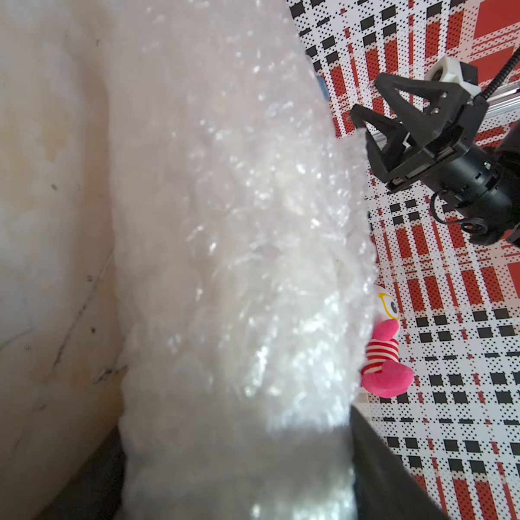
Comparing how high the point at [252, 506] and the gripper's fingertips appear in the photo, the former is lower.
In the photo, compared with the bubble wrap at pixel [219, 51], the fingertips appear lower.
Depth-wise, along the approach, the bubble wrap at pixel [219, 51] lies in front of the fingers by 0.018 m.
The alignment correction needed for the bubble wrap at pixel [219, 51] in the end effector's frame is 0.005 m to the left and 0.097 m up.
